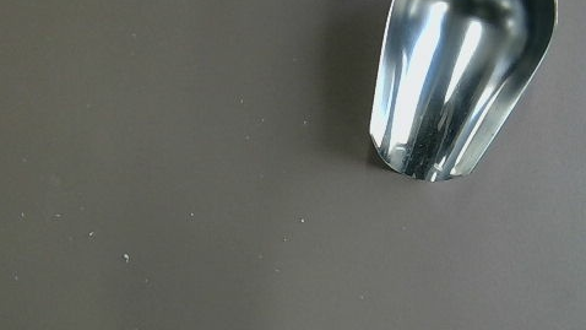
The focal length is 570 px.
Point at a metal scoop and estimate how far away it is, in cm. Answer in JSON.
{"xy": [462, 55], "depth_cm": 36.0}
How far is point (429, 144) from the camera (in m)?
0.358
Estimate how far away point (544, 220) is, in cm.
36.6
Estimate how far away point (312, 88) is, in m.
0.369
